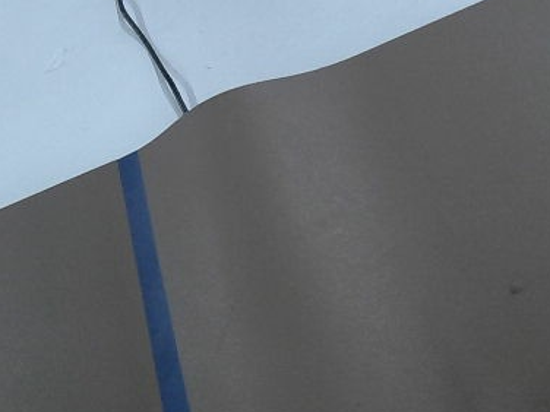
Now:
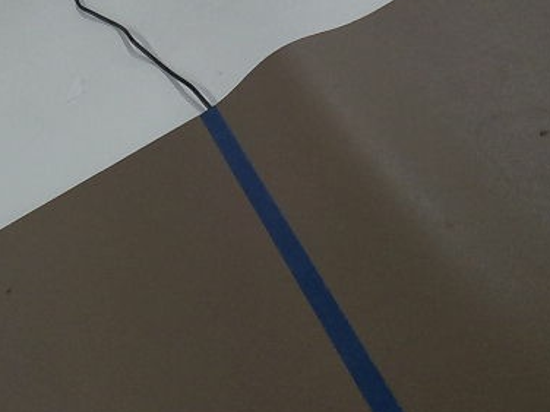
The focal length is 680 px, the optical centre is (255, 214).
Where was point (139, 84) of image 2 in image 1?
[121, 65]
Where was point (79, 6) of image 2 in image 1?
out of view
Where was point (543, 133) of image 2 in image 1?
[513, 291]
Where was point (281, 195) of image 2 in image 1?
[177, 295]
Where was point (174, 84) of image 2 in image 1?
[157, 73]
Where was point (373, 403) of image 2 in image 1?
out of view
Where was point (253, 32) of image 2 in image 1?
[255, 23]
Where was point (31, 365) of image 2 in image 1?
out of view
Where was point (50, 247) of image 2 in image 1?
out of view
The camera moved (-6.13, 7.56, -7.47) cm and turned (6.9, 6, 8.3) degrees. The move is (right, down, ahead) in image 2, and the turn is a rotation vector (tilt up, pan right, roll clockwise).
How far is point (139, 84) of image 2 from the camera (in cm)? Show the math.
Match in image 1: (121, 65)
Lens distortion: small
Without the rotation = (121, 65) rotated by (-6.9, -6, -8.3) degrees = (34, 172)
Parallax in x = 34 - 139 = -105 px
Pixels from centre = 34 - 255 = -221 px
Depth = (focal length * move right - pixels from centre * move ahead) / parallax = (680 * (-6.13) - (-221) * (-7.47)) / (-105) = (-4168.4 - 1650.87) / (-105) = -5819.27 / (-105) = 55.4 cm
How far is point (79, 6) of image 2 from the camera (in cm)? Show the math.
Match in image 1: out of view, so can't triangulate
Depth ~ 62.9 cm
